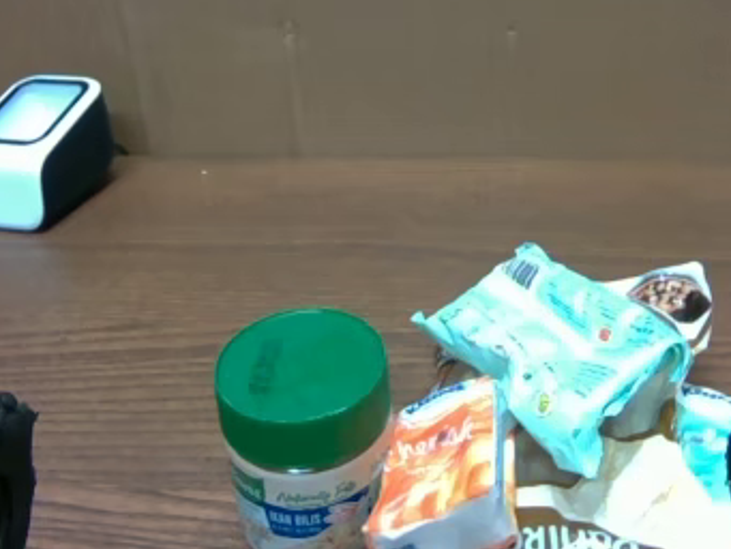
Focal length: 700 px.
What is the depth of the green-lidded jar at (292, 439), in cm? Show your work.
Actual size ≈ 5.8 cm
Opposite edges: (228, 445), (388, 431)
Apparent size = √((388 − 228)² + (445 − 431)²) = 161 px
Depth = focal length × actual size / apparent size = 700 × 5.8 / 161 = 25.2 cm
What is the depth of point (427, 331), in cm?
33.1
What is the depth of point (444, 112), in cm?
61.3
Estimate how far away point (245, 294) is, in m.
0.45
